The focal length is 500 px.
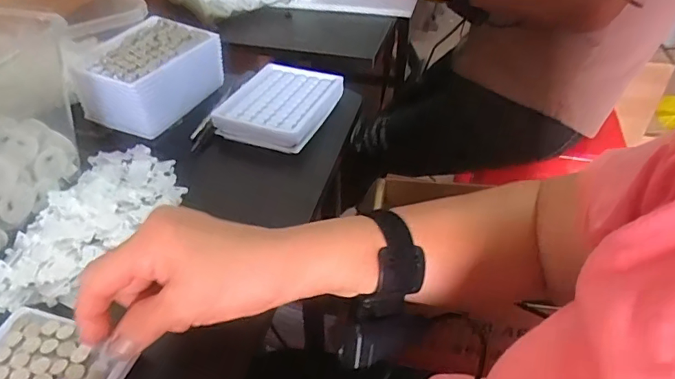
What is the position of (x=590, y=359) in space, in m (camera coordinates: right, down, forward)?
(0.107, 0.072, 0.210)

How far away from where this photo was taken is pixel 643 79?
1301 mm

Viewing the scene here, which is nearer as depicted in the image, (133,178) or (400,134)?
(133,178)

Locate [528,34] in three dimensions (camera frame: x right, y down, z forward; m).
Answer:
(0.305, -0.247, 0.794)

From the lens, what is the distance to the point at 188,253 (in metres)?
0.271

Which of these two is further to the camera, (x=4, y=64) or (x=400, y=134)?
(x=400, y=134)

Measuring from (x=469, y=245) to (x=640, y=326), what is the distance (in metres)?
0.151

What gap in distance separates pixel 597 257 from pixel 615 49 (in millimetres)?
700

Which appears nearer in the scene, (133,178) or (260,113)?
(133,178)

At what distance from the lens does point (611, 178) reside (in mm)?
289

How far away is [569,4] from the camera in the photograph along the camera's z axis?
28.36 inches

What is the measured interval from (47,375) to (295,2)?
2.072 ft

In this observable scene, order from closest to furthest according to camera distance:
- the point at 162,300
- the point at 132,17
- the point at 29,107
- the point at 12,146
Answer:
the point at 162,300 → the point at 12,146 → the point at 29,107 → the point at 132,17

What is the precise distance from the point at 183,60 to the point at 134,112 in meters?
0.073

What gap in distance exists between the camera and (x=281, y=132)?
49.0 centimetres

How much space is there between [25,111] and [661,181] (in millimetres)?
529

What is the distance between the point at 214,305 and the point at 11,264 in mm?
207

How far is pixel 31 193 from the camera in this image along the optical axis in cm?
41.3

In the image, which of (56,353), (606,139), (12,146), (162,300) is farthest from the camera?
(606,139)

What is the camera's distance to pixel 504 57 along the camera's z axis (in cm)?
85.1

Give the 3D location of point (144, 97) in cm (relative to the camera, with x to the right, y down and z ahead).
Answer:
(-18.7, -8.9, 48.2)

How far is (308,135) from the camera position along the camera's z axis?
50.2 cm

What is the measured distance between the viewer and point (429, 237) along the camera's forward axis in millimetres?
347
